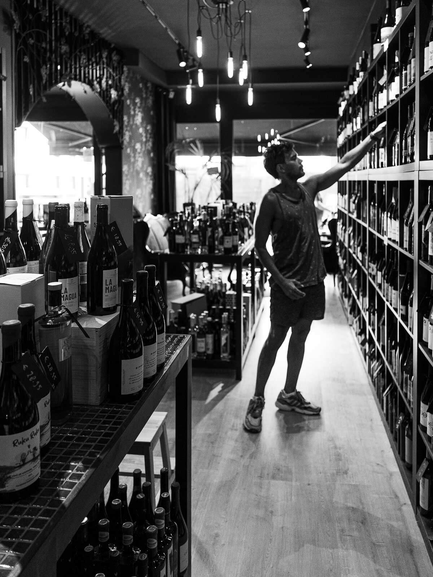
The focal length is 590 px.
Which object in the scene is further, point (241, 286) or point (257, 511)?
point (241, 286)

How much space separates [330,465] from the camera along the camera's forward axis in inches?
125

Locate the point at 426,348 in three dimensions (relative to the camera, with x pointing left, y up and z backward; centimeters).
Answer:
(-90, -26, -255)

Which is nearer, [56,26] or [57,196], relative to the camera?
[56,26]

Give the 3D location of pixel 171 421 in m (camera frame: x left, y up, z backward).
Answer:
(0.29, -0.86, -3.85)

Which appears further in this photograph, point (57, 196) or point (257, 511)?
point (57, 196)

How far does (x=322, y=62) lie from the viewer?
27.9 ft

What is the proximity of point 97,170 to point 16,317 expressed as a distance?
7.09 metres

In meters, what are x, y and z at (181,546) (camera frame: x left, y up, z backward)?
(0.11, -0.83, -1.92)

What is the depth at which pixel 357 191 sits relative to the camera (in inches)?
239

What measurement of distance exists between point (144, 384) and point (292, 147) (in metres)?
2.43

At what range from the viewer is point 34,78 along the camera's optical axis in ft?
17.2

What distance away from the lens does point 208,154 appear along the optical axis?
10867 mm

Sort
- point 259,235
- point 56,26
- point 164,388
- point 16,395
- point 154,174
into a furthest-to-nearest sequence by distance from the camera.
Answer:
1. point 154,174
2. point 56,26
3. point 259,235
4. point 164,388
5. point 16,395

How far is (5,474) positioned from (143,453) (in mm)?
1471

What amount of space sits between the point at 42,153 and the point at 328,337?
264 inches

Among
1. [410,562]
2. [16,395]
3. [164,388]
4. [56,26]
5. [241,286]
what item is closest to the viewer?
[16,395]

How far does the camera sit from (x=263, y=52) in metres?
8.03

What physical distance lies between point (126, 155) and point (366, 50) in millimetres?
3451

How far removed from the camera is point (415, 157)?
8.56 ft

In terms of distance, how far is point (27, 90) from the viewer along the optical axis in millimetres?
5152

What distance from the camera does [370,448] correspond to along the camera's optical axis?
11.2ft

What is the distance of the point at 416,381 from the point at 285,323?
110cm
